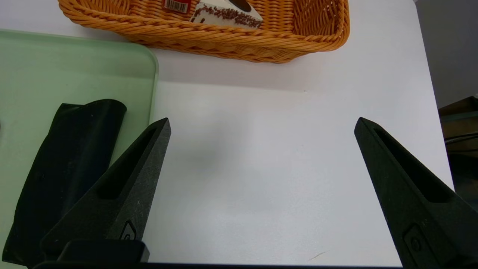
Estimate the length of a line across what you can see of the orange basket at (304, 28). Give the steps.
True size ≈ 24.2 cm
Opposite edges: (113, 31), (349, 31)
Apparent size = 349 − 113 = 236 px
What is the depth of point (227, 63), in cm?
33.2
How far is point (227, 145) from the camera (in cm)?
29.9
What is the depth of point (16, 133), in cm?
26.5
